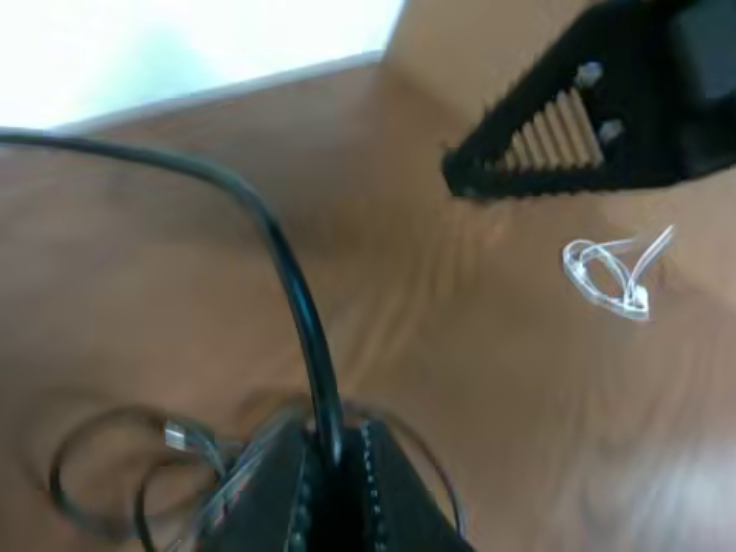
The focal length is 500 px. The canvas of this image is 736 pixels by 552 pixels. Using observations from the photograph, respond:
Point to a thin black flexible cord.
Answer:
[284,261]

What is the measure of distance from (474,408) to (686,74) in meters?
0.325

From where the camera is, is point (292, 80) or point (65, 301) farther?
point (292, 80)

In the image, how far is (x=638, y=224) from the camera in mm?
739

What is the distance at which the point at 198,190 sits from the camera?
470 mm

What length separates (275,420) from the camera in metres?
0.343

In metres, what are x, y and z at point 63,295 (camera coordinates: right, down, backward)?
(-0.217, 0.014, -0.341)

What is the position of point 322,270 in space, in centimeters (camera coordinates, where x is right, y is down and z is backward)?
(-4.3, -0.5, -46.3)

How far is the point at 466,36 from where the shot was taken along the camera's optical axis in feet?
2.472

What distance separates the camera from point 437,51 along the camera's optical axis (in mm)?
787

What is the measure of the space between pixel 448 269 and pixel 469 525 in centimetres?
26.5

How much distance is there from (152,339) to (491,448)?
27.3 centimetres

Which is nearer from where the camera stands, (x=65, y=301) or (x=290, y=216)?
(x=65, y=301)

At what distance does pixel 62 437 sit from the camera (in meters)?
0.281

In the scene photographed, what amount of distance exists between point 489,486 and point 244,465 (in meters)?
0.184

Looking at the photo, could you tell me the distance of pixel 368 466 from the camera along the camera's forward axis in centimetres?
7.5

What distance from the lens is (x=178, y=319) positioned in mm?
366

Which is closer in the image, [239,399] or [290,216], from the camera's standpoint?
[239,399]
